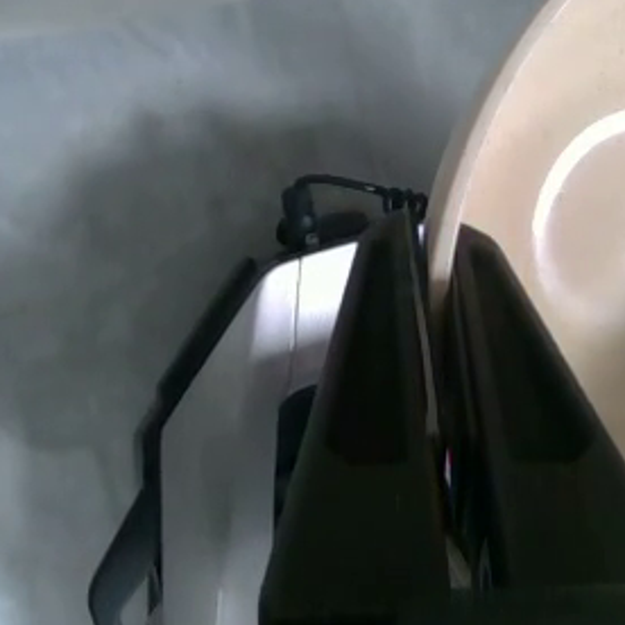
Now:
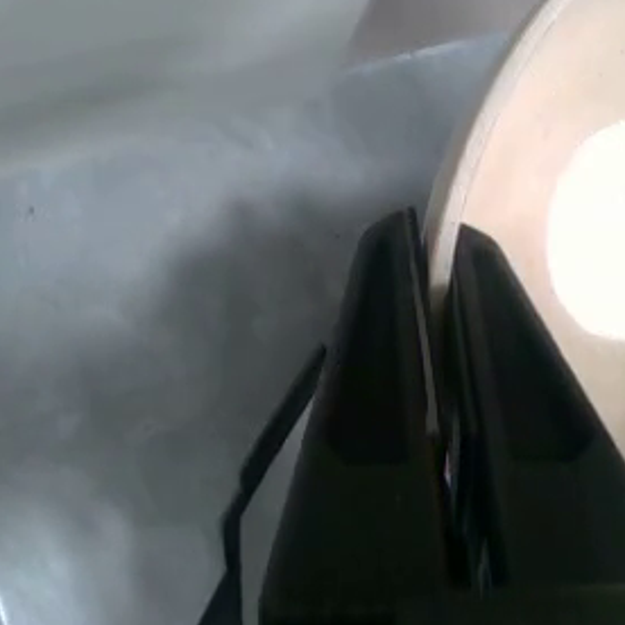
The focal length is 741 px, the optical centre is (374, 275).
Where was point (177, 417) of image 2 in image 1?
[74, 337]
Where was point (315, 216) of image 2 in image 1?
[228, 131]
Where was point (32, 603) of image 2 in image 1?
out of view
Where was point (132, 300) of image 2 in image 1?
[25, 210]
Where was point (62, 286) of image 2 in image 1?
out of view
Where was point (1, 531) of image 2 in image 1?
out of view
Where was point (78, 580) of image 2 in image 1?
out of view
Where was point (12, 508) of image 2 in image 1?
out of view
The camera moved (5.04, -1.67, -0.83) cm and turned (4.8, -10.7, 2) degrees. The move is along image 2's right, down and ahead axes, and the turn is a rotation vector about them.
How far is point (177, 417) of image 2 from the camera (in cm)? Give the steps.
Match in image 1: (74, 337)
Lens distortion: small
Without the rotation = (74, 337) rotated by (-4.8, 10.7, -2) degrees = (226, 403)
Disparity in x = 226 − 177 = 49 px
Pixels from centre = 226 − 374 = -148 px
Depth = (focal length × move right − pixels from centre × move ahead) ÷ disparity = (741 × 5.04 − (-148) × (-0.83)) ÷ 49 = (3734.64 − 122.84) ÷ 49 = 3611.8 ÷ 49 = 73.7 cm
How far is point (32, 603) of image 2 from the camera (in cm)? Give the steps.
Match in image 1: out of view, so can't triangulate
Depth by eye ≈ 73.5 cm
